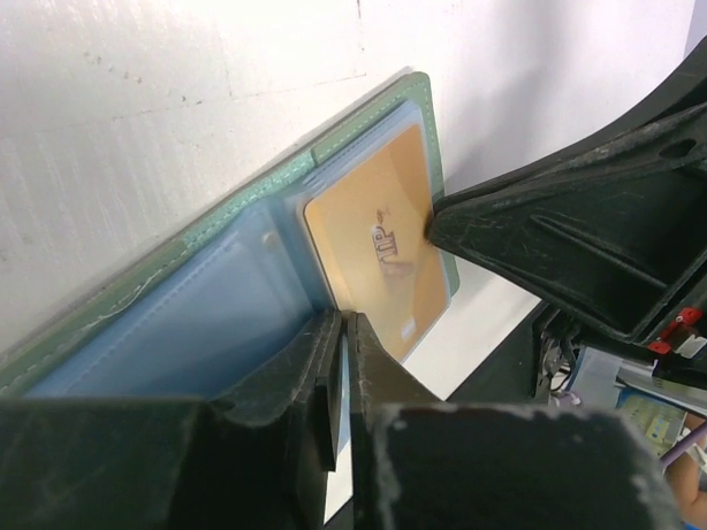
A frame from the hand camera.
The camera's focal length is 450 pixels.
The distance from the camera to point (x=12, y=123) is 0.081 m.
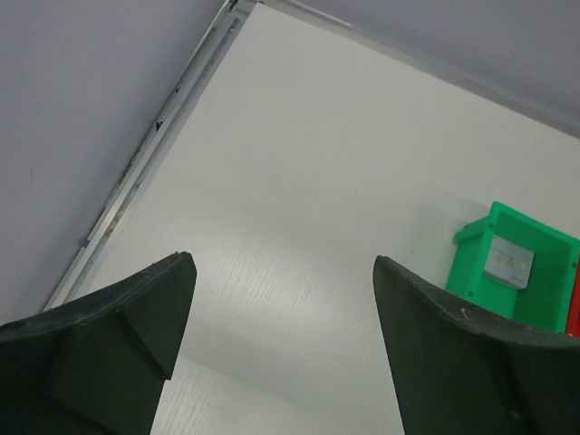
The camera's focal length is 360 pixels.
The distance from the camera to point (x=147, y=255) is 0.451 m.
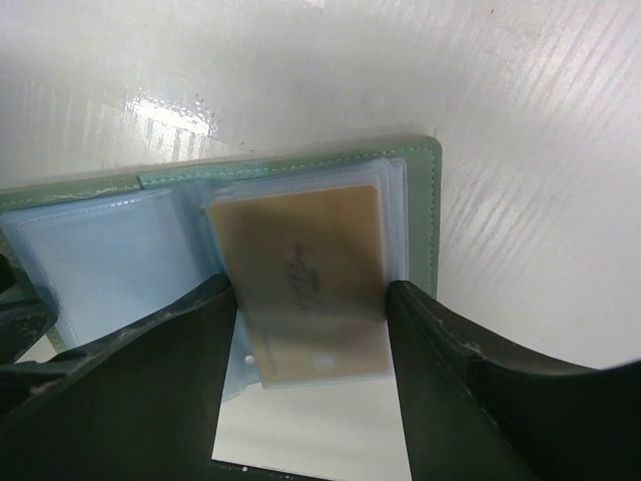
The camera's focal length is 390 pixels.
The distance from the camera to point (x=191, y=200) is 0.137 m.
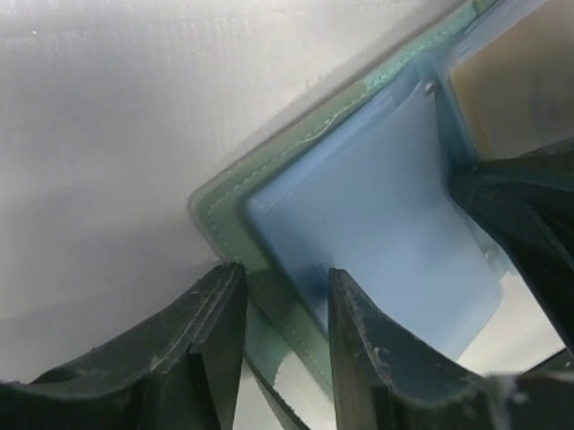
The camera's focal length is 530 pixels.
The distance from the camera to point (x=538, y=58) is 0.161 m.
